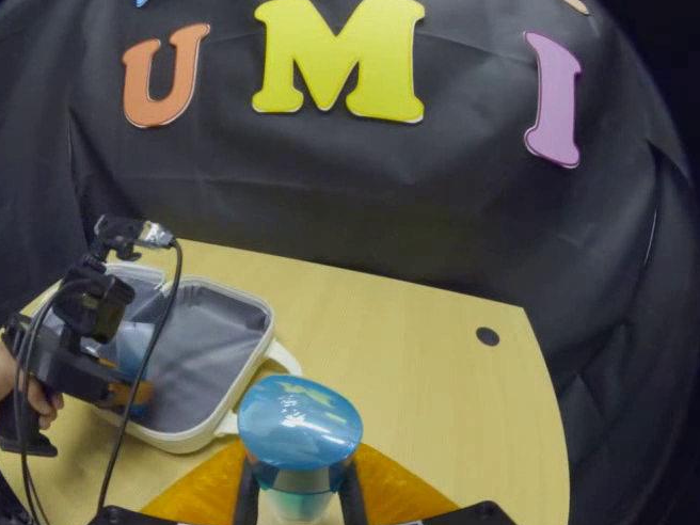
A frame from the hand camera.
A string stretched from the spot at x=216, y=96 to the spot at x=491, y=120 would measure 58 cm.
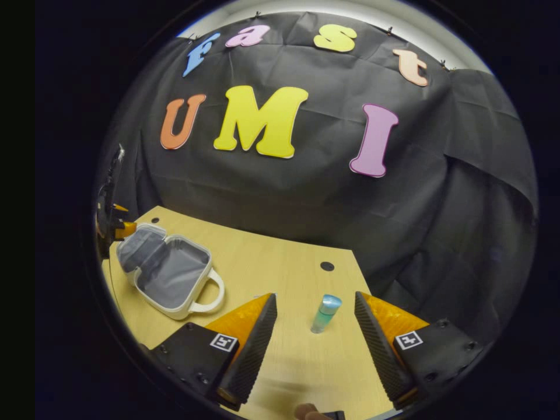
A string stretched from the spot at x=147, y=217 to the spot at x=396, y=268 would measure 133 cm.
